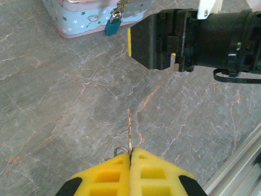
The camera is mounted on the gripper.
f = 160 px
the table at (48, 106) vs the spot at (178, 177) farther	The table at (48, 106).
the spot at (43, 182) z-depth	7.4 inches.
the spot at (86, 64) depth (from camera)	9.8 inches.
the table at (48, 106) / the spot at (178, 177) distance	7.7 inches.
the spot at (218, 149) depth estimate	12.4 inches.
